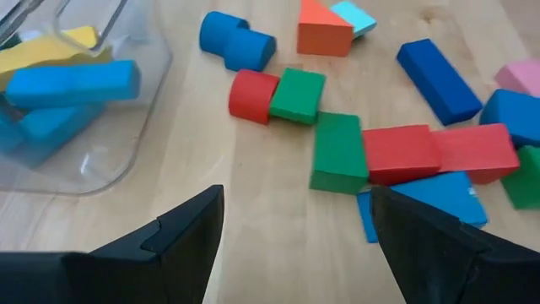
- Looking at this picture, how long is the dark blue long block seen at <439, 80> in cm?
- About 7.3 cm
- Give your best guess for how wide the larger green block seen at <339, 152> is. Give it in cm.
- About 2.9 cm
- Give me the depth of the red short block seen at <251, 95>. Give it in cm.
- About 18.4 cm
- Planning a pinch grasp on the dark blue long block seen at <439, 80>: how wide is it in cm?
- About 2.9 cm
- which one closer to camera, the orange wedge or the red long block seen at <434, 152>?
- The red long block
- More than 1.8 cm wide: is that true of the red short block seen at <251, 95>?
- Yep
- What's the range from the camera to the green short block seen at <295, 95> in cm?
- About 18.1 cm
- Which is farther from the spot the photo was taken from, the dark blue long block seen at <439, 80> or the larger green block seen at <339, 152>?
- The dark blue long block
